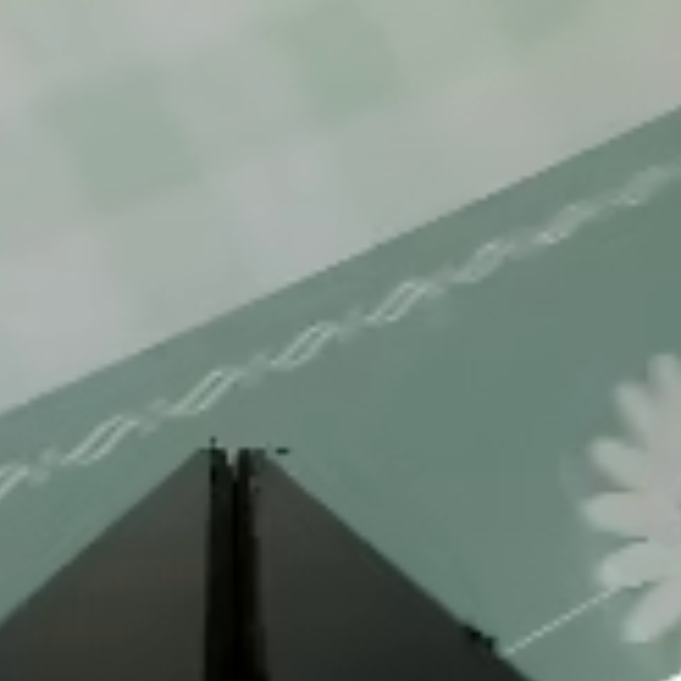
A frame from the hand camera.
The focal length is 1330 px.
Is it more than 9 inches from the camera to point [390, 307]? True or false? true
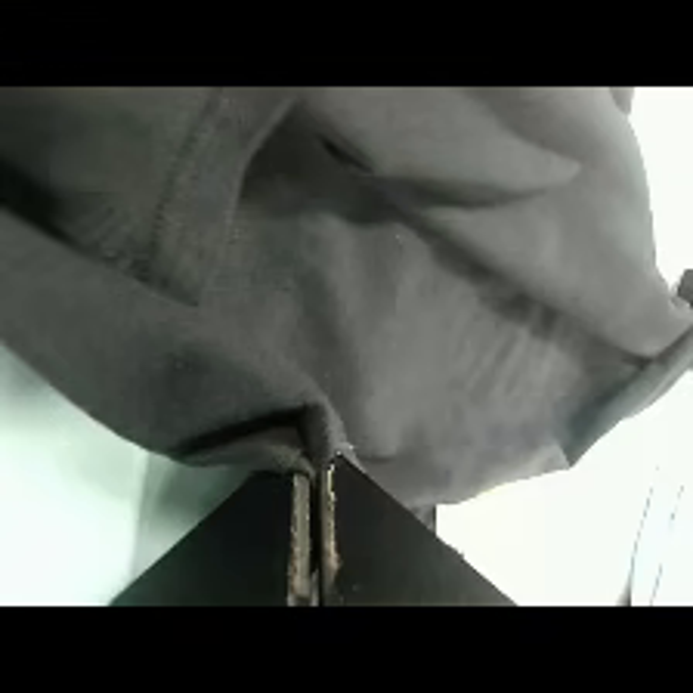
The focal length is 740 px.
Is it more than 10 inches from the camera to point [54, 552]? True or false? false
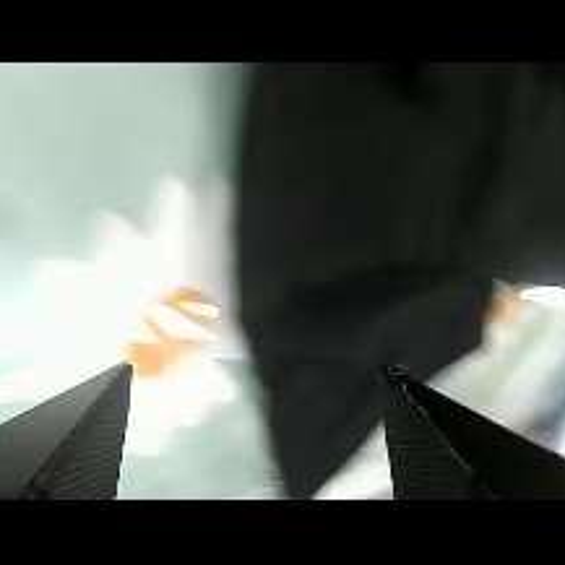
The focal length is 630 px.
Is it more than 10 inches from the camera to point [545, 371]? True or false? true
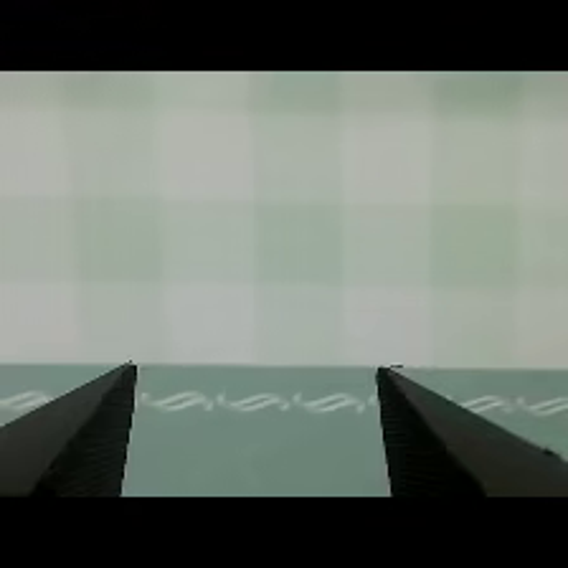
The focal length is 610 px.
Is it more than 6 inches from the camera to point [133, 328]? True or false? true
